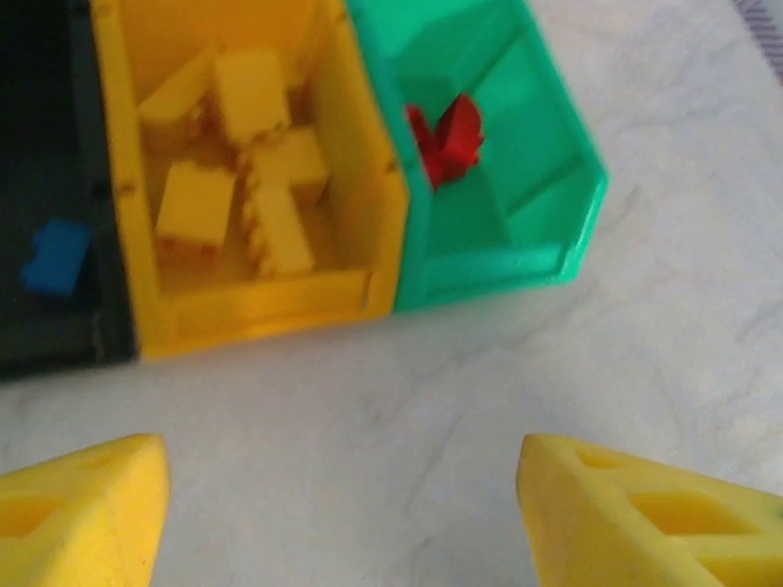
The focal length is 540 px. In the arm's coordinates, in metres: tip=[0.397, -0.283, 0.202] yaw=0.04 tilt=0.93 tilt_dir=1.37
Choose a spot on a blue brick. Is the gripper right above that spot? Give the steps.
Blue brick: pixel (61, 243)
Going straight down, the gripper lands at: (224, 495)
Offset right in the picture ≈ -0.083 m
Offset up in the picture ≈ 0.101 m
Picture right, in the arm's axes = (cos(yaw), sin(yaw)) = (cos(0.04), sin(0.04)) = (0.999, 0.040)
Picture up, in the arm's axes = (-sin(yaw), cos(yaw)) = (-0.040, 0.999)
Move = offset right × picture right + offset up × picture up = -0.083 × (0.999, 0.040) + 0.101 × (-0.040, 0.999) = (-0.087, 0.098) m
Goal = tip + move = (0.397, -0.283) + (-0.087, 0.098) = (0.310, -0.185) m
Length of the move = √((-0.087)² + 0.098²) = 0.131 m
Lined up (within 0.02 m)? 0.131 ≥ 0.02, so no
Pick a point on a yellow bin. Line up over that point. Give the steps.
Yellow bin: pixel (181, 25)
Going straight down, the gripper lands at: (224, 495)
Offset right in the picture ≈ -0.047 m
Offset up in the picture ≈ 0.223 m
Picture right, in the arm's axes = (cos(yaw), sin(yaw)) = (cos(0.04), sin(0.04)) = (0.999, 0.040)
Picture up, in the arm's axes = (-sin(yaw), cos(yaw)) = (-0.040, 0.999)
Move = offset right × picture right + offset up × picture up = -0.047 × (0.999, 0.040) + 0.223 × (-0.040, 0.999) = (-0.056, 0.221) m
Goal = tip + move = (0.397, -0.283) + (-0.056, 0.221) = (0.341, -0.062) m
Length of the move = √((-0.056)² + 0.221²) = 0.228 m
Lined up already (within 0.02 m)? 0.228 ≥ 0.02, so no
